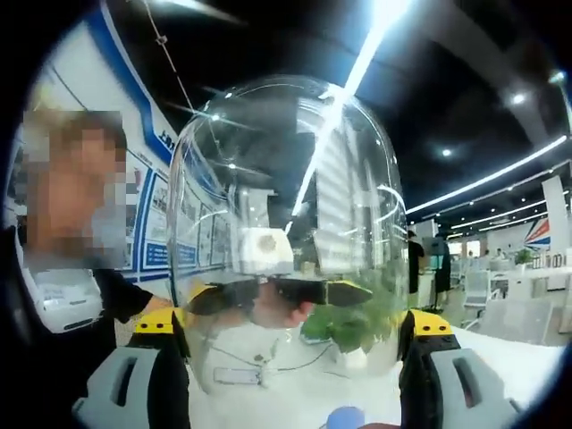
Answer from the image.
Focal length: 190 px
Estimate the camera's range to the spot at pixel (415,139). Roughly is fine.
about 225 centimeters
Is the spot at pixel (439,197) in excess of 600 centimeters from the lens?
no
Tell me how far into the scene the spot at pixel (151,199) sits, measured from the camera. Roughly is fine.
about 166 centimeters
